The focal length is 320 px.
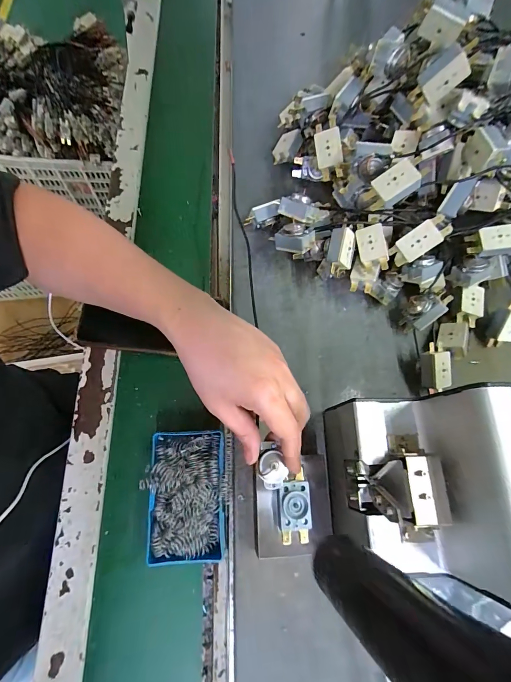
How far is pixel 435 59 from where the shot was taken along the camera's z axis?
30.4cm

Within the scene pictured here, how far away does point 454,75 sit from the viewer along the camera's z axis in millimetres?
301

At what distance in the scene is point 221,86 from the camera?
21.30 inches

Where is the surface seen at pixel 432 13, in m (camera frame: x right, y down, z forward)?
(0.180, -0.332, 0.321)

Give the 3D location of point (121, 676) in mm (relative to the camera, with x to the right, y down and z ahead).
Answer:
(-117, 293, 277)

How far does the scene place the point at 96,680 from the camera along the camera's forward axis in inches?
10.68

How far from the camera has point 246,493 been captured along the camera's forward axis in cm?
30.1

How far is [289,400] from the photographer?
241 millimetres

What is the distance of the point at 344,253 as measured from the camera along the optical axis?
13.28 inches

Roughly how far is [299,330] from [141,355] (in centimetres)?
18.5

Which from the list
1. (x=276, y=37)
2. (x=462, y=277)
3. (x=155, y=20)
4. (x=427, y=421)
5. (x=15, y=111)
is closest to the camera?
(x=427, y=421)

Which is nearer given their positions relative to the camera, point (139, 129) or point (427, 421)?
point (427, 421)

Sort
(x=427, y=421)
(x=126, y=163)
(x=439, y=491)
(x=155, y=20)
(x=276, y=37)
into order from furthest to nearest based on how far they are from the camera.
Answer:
(x=276, y=37) > (x=155, y=20) > (x=126, y=163) > (x=427, y=421) > (x=439, y=491)

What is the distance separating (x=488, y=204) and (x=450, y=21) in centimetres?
18.3

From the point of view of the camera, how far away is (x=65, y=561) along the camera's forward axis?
29.4cm

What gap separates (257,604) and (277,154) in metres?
0.502

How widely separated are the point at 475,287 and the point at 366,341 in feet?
0.465

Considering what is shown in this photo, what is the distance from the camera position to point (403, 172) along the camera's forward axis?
305mm

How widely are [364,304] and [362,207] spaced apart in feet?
0.358

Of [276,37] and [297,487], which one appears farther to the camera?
[276,37]

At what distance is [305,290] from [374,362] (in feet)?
0.377

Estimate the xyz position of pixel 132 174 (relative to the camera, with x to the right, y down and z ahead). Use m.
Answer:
(-0.170, -0.229, 0.436)

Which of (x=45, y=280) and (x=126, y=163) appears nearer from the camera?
(x=45, y=280)
